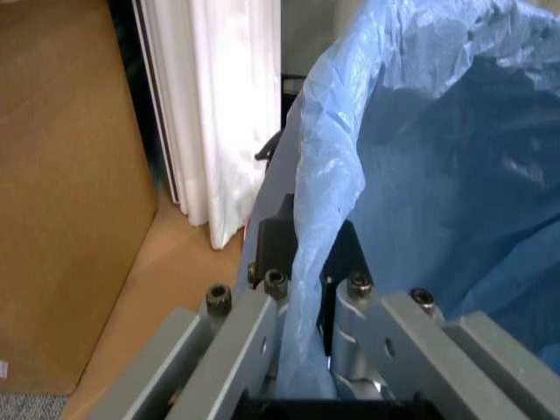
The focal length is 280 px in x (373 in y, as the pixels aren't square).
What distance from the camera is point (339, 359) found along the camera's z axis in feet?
0.309

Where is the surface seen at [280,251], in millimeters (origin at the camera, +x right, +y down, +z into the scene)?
(1, 11, 107)

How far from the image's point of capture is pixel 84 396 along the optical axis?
43.2 cm

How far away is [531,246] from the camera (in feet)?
0.624

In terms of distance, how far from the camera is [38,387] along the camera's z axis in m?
0.407

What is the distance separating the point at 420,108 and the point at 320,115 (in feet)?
0.300

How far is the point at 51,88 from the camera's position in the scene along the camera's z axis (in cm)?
35.0

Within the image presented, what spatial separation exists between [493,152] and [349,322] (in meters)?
0.160

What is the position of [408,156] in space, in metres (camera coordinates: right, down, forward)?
(0.089, -0.028, 0.191)

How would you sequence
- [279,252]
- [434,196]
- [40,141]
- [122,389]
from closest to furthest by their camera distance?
[122,389], [279,252], [434,196], [40,141]

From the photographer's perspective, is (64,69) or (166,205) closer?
(64,69)

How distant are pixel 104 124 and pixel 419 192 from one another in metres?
0.462

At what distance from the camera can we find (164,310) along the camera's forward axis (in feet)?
1.702

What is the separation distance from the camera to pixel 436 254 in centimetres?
22.6

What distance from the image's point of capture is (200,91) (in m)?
0.438

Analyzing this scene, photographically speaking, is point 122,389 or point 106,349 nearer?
point 122,389

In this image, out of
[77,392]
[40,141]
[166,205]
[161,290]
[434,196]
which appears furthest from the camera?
[166,205]

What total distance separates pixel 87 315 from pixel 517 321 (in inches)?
21.19

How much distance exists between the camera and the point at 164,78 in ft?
1.569

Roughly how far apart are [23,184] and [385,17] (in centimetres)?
40.1

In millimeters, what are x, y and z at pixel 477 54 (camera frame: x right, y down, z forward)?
(101, -59, 141)

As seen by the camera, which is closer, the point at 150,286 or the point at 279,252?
the point at 279,252

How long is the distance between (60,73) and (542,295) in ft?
1.717
